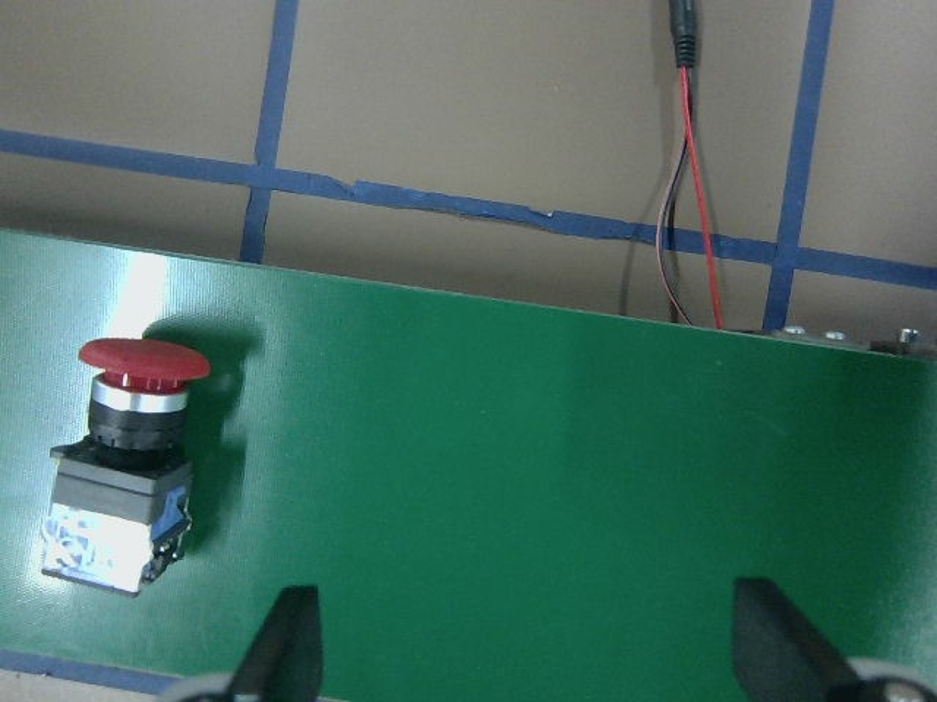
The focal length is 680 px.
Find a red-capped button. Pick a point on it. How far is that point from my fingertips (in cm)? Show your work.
Where the fingertips would meet: at (521, 596), depth ≈ 16.0 cm
Red-capped button: at (138, 364), depth ≈ 21.4 cm
Ahead = object depth − fingertip depth = 21.4 − 16.0 = 5.4 cm
Right of the fingertips ≈ -11.6 cm
Down from the fingertips ≈ -5.3 cm
Distance = √(ahead² + right² + down²) = √(5.4² + (-11.6)² + (-5.3)²) = 13.8 cm
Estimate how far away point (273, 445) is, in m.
0.24
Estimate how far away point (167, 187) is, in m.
0.31
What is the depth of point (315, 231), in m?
0.31
